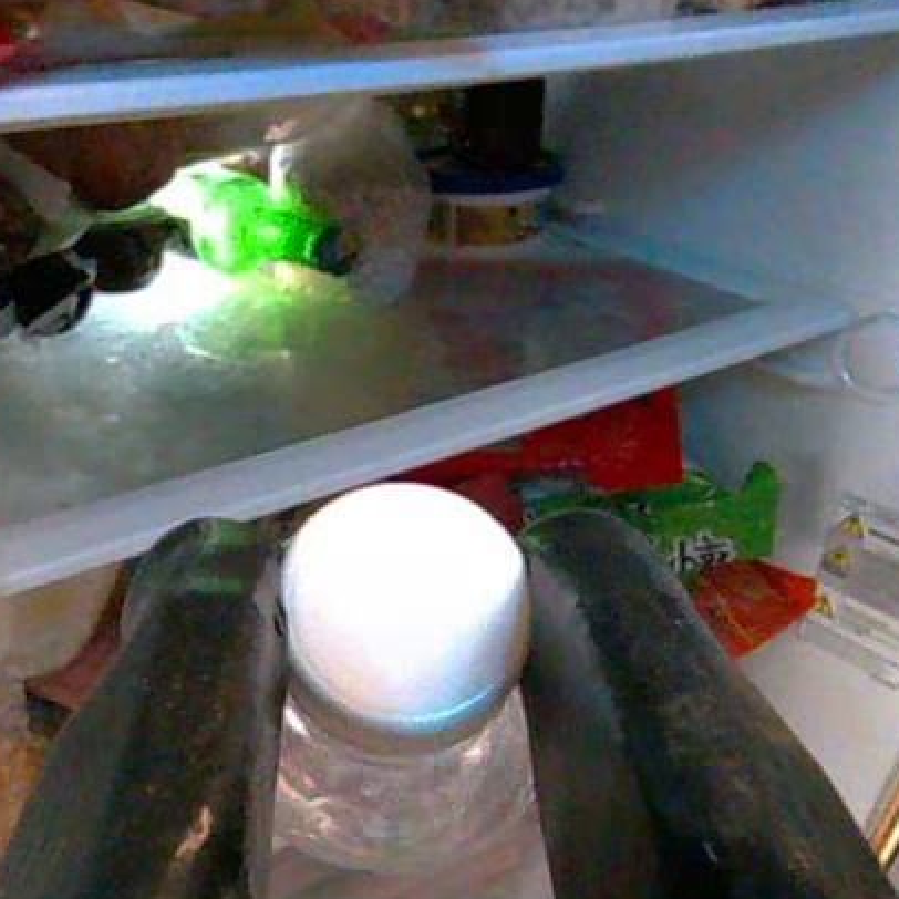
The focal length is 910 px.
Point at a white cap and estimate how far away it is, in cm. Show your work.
Location: (404, 579)
Edges: (395, 483), (418, 750)
Size in pixels = √((418 − 395)² + (750 − 483)²) = 268 px
Actual size ≈ 2.7 cm
Distance = focal length × actual size ÷ size in pixels = 910 × 2.7 ÷ 268 = 9.2 cm
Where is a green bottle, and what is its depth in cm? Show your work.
Location: (246, 224)
Edges: (237, 270), (269, 188)
Size in pixels = √((269 − 237)² + (270 − 188)²) = 88 px
Actual size ≈ 5.6 cm
Distance = focal length × actual size ÷ size in pixels = 910 × 5.6 ÷ 88 = 57.9 cm
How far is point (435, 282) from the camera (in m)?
0.58
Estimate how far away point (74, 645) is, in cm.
45.8
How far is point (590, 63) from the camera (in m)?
0.32
